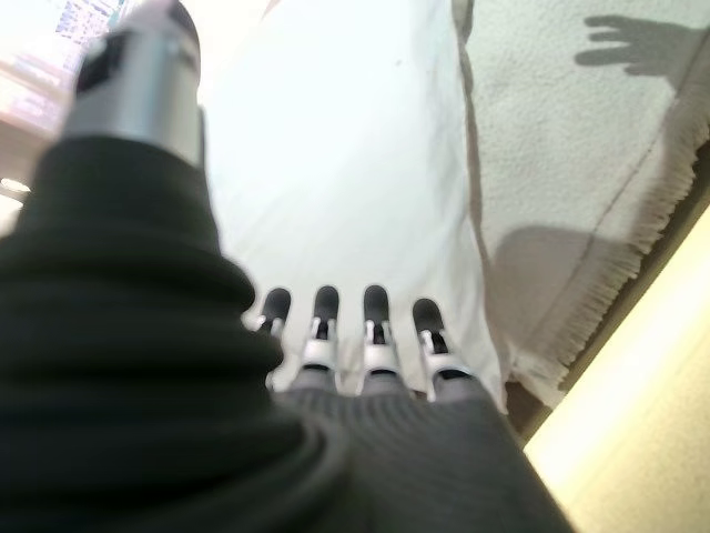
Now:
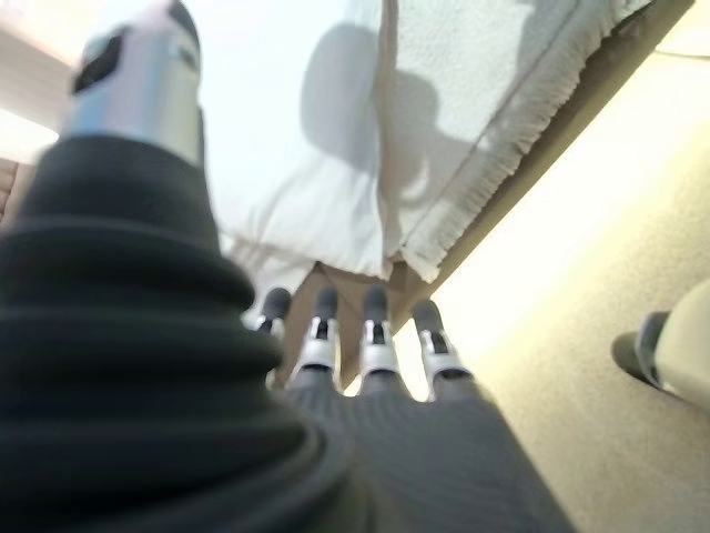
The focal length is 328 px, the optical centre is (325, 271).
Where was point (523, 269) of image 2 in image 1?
[654, 372]
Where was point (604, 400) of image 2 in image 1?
out of view
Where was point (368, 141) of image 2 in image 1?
[464, 260]
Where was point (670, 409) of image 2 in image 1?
out of view
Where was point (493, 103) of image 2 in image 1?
[599, 207]
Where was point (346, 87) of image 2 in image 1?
[433, 209]
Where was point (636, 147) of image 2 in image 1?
out of view
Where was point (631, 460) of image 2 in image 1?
out of view
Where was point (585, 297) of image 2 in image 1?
out of view
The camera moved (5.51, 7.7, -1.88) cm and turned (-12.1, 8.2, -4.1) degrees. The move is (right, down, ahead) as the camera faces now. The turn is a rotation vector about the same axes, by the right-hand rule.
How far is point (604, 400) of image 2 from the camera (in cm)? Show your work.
In image 1: out of view, so can't triangulate
Estimated depth ≈ 49.4 cm
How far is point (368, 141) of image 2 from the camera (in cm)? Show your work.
In image 1: (464, 260)
Lens distortion: small
With the camera's turn undone = (464, 260) rotated by (12.1, -8.2, 4.1) degrees = (417, 200)
Parallax in y = 200 - 141 = 59 px
Pixels from centre = 200 - 271 = -71 px
Depth = (focal length × move down - pixels from centre × move ahead) / parallax = (328 × 7.7 - (-71) × (-1.88)) / 59 = (2525.6 - 133.48) / 59 = 2392.12 / 59 = 40.5 cm
